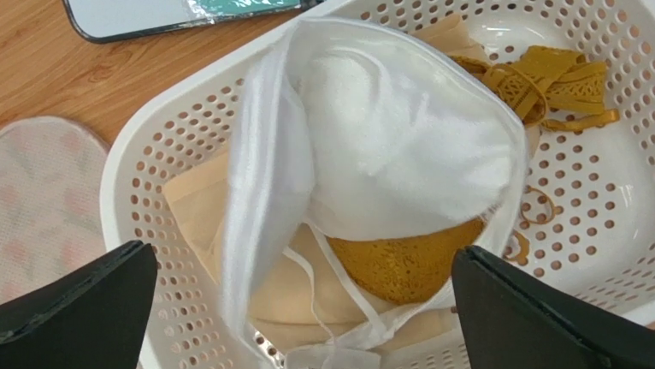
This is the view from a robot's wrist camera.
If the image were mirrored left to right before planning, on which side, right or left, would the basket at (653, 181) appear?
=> left
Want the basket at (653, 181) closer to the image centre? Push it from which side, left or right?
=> right
